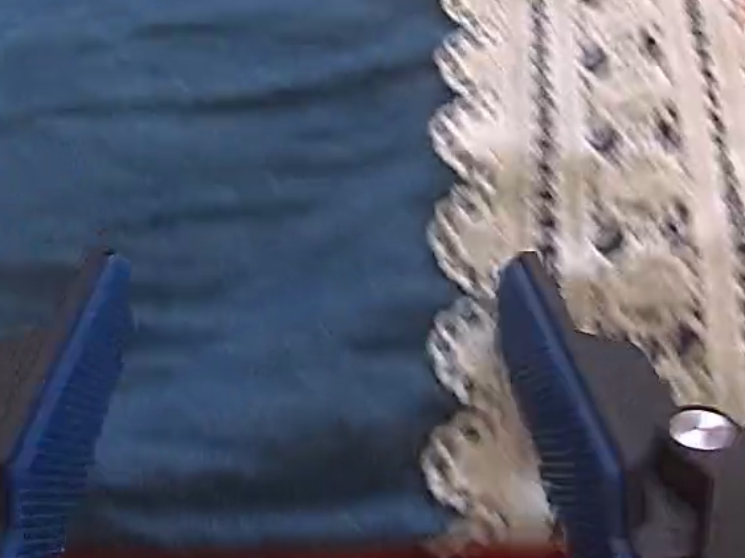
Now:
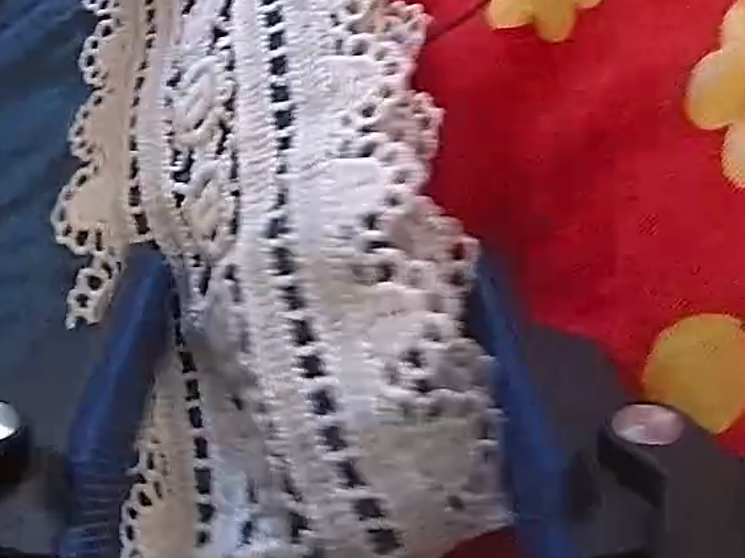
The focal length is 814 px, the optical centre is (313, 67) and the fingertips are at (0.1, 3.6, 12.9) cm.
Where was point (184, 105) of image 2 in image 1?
[607, 87]
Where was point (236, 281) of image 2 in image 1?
[696, 255]
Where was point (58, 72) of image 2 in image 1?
out of view
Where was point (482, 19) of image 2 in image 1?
out of view
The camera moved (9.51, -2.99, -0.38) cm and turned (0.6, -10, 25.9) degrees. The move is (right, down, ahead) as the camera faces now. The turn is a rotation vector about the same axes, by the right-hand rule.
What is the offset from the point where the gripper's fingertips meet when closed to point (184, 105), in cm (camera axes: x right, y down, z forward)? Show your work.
Same point in image 1: (607, 87)
Lens distortion: small
Corrected for the turn = (607, 87) rotated by (-0.6, 10, -25.9) degrees = (754, -77)
Parallax in x = 754 − 184 = 570 px
Pixels from centre = 754 − 313 = 441 px
Depth = (focal length × move right − pixels from centre × move ahead) ÷ parallax = (814 × 9.51 − 441 × (-0.38)) ÷ 570 = (7741.14 − (-167.58)) ÷ 570 = 7908.72 ÷ 570 = 13.9 cm
Right of the camera = (x − centre x) × depth ÷ focal length = (184 − 313) × 13.9 ÷ 814 = -2.2 cm
Down from the camera = (y − centre y) × depth ÷ focal length = (105 − 67) × 13.9 ÷ 814 = 0.6 cm
Offset = (right, down, depth) − fingertips = (-2.2, 0.6, 13.9) − (0.1, 3.6, 12.9) = (-2.3, -3.0, 1.0) cm
Between the fingers? no
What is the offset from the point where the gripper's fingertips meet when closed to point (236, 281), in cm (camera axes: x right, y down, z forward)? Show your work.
Same point in image 1: (696, 255)
Lens distortion: noticeable, but triangulation still works here
Corrected for the turn = (696, 255) rotated by (-0.6, 10, -25.9) degrees = (937, 44)
Parallax in x = 937 − 236 = 701 px
Pixels from centre = 937 − 313 = 624 px
Depth = (focal length × move right − pixels from centre × move ahead) ÷ parallax = (814 × 9.51 − 624 × (-0.38)) ÷ 701 = (7741.14 − (-237.12)) ÷ 701 = 7978.26 ÷ 701 = 11.4 cm
Right of the camera = (x − centre x) × depth ÷ focal length = (236 − 313) × 11.4 ÷ 814 = -1.1 cm
Down from the camera = (y − centre y) × depth ÷ focal length = (281 − 67) × 11.4 ÷ 814 = 3.0 cm
Offset = (right, down, depth) − fingertips = (-1.1, 3.0, 11.4) − (0.1, 3.6, 12.9) = (-1.2, -0.6, -1.5) cm
Between the fingers? yes
